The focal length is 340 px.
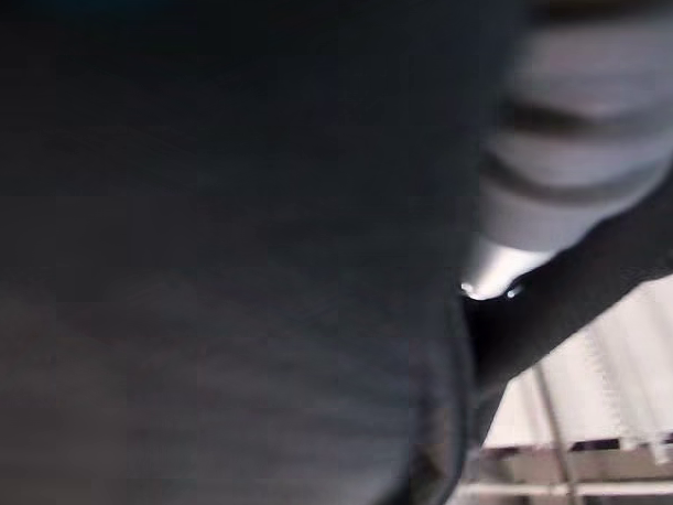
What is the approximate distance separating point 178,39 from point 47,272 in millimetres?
50

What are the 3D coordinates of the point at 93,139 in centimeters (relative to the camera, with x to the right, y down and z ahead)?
(-4.5, -2.1, 6.6)

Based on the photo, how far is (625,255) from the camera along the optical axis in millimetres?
110

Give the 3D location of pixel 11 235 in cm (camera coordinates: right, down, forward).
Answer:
(-5.9, -0.3, 6.5)

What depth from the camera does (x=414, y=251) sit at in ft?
0.294

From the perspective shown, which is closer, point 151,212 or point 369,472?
point 151,212

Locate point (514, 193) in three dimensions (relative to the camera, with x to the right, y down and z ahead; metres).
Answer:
(0.050, -0.017, 0.097)

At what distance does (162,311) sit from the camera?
7.4 cm

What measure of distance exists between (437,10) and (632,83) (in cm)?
4.7

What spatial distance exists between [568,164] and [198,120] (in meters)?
0.089

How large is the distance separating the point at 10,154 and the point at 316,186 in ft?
0.182

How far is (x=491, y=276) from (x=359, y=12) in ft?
0.274

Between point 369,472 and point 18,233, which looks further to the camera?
point 369,472

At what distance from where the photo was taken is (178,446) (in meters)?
0.076

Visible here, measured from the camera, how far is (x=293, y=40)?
0.071 m

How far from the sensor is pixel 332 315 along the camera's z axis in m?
0.085

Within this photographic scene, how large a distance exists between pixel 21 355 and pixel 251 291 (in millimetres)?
44

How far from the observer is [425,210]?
8.8 cm

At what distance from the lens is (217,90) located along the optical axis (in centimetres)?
7.0

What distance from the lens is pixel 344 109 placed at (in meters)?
0.076
